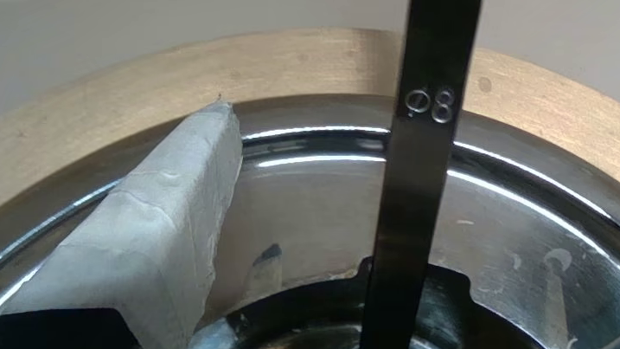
point x=579, y=9 range from camera (cm) = 19
point x=591, y=105 range from camera (cm) = 17
point x=495, y=92 range from camera (cm) = 17
point x=552, y=221 range from camera (cm) = 15
point x=243, y=59 range from camera (cm) = 18
point x=502, y=76 range from camera (cm) = 17
point x=313, y=246 distance from viewpoint (cm) = 15
